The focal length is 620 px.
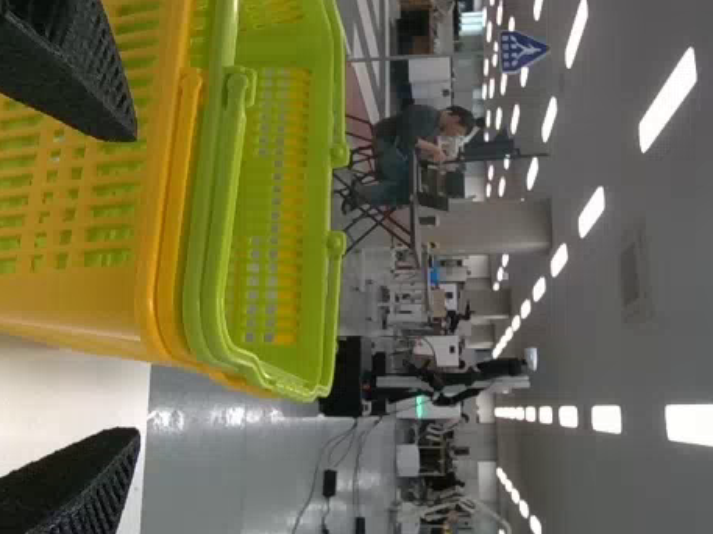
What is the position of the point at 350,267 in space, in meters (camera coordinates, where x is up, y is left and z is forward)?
(-0.012, 0.057, 5.906)

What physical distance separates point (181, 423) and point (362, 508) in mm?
4331

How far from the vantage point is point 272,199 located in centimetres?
54.6

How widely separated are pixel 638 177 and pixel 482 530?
18.429ft

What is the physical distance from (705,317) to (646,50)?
2313 mm

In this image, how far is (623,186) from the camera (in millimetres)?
5680

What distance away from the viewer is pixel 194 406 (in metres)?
2.427

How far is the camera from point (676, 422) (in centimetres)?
449.8

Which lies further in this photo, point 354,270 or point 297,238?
point 354,270

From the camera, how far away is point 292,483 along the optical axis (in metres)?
3.736

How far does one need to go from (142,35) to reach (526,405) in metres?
8.954

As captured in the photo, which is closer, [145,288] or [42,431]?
[145,288]

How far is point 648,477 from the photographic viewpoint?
5177mm

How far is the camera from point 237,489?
284.6 cm

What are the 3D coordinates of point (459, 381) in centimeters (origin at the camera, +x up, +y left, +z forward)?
(-82.7, -73.8, 437.2)

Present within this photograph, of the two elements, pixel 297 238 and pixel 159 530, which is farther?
pixel 159 530

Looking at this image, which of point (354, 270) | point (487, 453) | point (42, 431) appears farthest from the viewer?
point (487, 453)

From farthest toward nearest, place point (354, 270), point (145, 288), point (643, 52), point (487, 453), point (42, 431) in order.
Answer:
point (487, 453) → point (354, 270) → point (643, 52) → point (42, 431) → point (145, 288)

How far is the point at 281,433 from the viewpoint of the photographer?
141.40 inches

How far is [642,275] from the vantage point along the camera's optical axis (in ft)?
17.015

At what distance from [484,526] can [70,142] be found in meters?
9.236

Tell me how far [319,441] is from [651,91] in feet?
12.478

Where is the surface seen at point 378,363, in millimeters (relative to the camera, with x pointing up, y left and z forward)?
(-874, -199, 5558)
